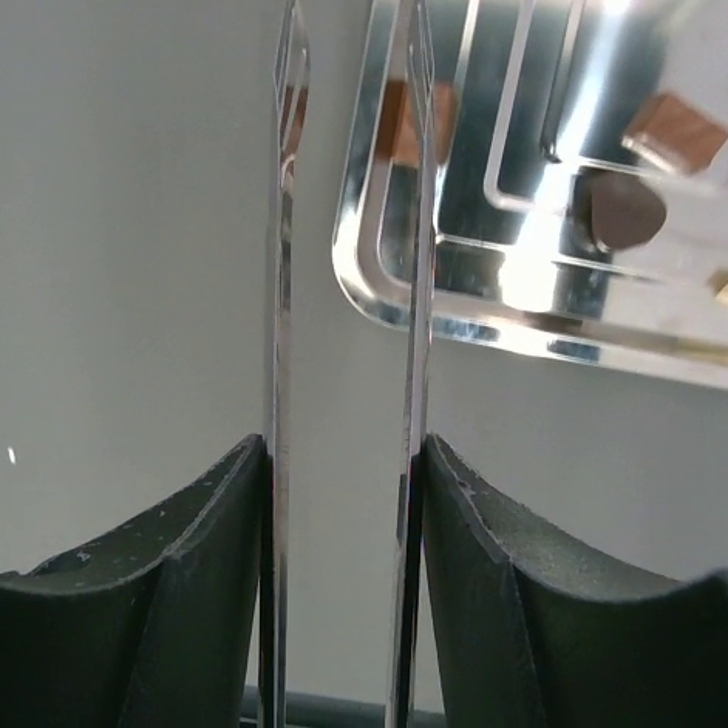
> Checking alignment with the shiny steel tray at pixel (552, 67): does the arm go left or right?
right
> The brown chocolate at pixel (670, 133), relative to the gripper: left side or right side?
right
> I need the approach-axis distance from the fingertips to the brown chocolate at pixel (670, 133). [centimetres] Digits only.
15.7
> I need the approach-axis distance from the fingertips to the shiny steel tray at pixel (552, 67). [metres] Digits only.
0.190
